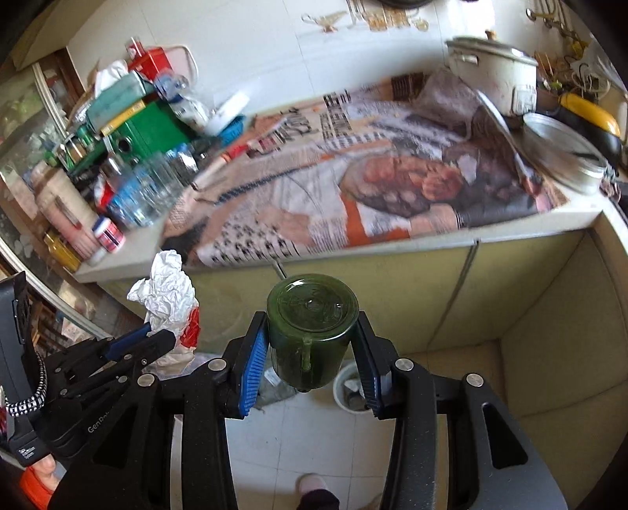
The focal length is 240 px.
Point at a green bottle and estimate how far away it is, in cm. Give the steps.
Location: (310, 330)
Opposite edges: (269, 336), (354, 328)
Span in the image = sqrt((354 - 269)^2 + (336 - 328)^2) = 85 px
True span: about 3.9 cm
Depth = focal length * true span / span in the image = 240 * 3.9 / 85 = 11.0 cm
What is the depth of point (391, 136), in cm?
41.5
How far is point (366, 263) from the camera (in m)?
0.37
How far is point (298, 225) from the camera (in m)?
0.32
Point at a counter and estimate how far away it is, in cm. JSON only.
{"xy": [510, 232], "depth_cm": 26.1}
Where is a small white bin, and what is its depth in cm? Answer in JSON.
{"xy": [349, 387], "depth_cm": 70.8}
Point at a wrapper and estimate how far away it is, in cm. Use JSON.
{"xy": [169, 298], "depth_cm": 18.2}
